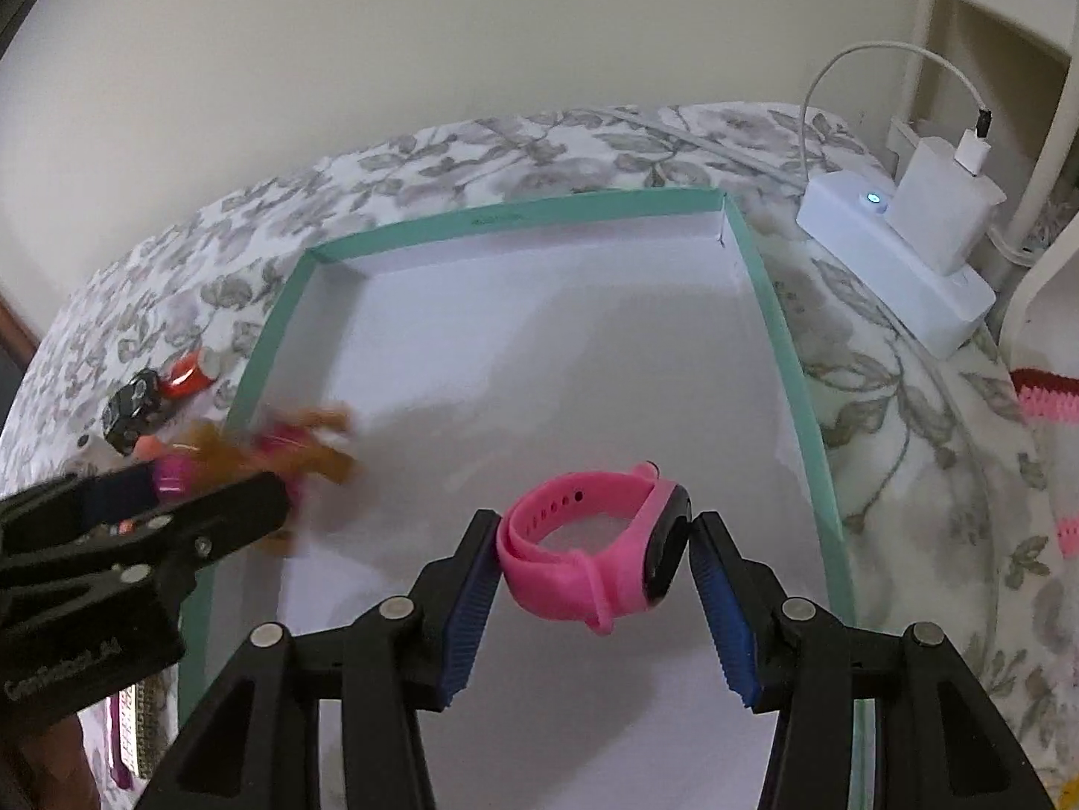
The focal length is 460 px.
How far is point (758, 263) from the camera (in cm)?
17.3
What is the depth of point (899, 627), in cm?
11.9
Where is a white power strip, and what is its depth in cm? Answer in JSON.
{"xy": [897, 249], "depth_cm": 17.5}
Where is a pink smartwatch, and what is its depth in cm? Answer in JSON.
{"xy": [555, 577], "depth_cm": 9.7}
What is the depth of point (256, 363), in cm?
17.5
